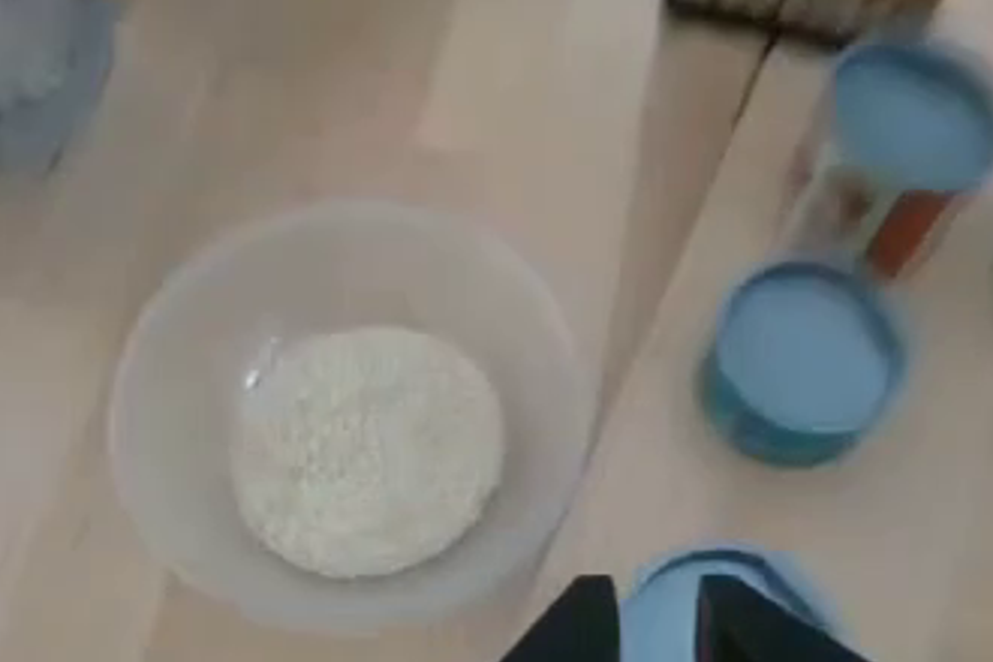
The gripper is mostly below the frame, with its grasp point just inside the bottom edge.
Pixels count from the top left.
Measured sideways from the fingers, the position of the can at pixel (904, 148) is 96 mm right.
In the tool frame, the can at pixel (904, 148)'s up/down displacement from the approach line is 41 mm up.
Ignoring sideways offset, the can at pixel (904, 148) is ahead of the fingertips along the gripper's axis by 233 mm.
